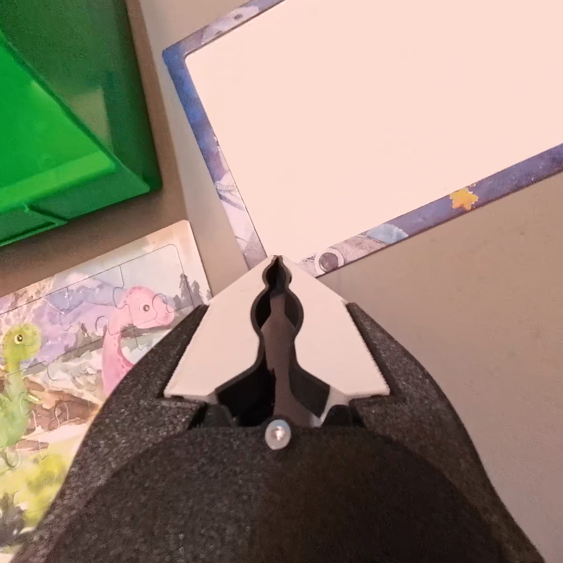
Q1. Let me know the depth of the spot at 14,13. I need it in inches. Answer in a sentence.
A1. In this image, the depth of the spot at 14,13 is roughly 3.3 inches.

Q2. The spot at 71,7 is it farther from camera than the spot at 191,89? Yes or no?
A2. no

Q3. Any idea how far the spot at 315,246 is from the spot at 14,13 in inches? Answer in a sentence.
A3. The vector from the spot at 315,246 to the spot at 14,13 has a length of 6.0 inches.

Q4. Is the gap between the camera and the spot at 315,246 smaller than 8 inches? Yes or no?
A4. yes

Q5. From where this photo was taken, how far away is the spot at 174,302 in inches? Answer in a sentence.
A5. In camera coordinates, the spot at 174,302 has a depth of 6.4 inches.

